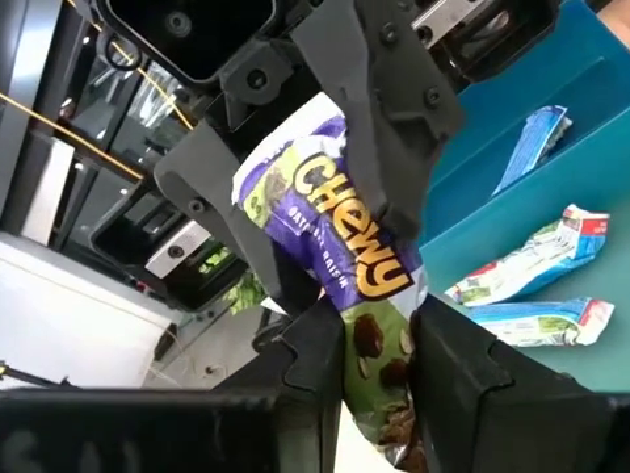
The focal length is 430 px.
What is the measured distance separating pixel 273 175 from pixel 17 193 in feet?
14.587

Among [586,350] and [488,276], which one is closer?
[586,350]

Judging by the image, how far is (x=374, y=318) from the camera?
3.27 inches

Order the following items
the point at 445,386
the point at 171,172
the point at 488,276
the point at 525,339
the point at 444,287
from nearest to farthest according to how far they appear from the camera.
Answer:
the point at 445,386, the point at 171,172, the point at 525,339, the point at 488,276, the point at 444,287

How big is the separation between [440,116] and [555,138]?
0.958 feet

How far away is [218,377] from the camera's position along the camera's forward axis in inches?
133.38

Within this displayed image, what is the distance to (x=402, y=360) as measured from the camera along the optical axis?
84mm

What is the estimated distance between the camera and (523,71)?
41.0cm

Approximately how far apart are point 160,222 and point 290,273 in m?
0.098

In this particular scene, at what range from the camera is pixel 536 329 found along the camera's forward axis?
0.275 m

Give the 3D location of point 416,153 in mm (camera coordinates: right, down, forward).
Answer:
(29, -24, 120)

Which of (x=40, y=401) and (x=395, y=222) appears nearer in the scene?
(x=40, y=401)

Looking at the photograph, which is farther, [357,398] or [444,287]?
[444,287]

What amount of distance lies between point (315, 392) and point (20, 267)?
15.423ft

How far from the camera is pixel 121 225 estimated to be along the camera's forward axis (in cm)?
17.7

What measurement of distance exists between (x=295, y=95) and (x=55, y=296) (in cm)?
458.6

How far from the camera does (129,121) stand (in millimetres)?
3597

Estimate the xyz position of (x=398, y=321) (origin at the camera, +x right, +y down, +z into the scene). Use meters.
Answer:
(0.017, 0.017, 0.084)

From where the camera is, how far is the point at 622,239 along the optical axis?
0.282m

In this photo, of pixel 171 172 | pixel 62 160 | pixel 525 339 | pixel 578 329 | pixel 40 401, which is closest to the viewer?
pixel 40 401

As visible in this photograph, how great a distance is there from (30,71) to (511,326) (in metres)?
3.643

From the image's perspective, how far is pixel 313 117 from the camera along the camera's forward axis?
0.104 meters

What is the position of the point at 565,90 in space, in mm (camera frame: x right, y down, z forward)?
(245, -144, 408)
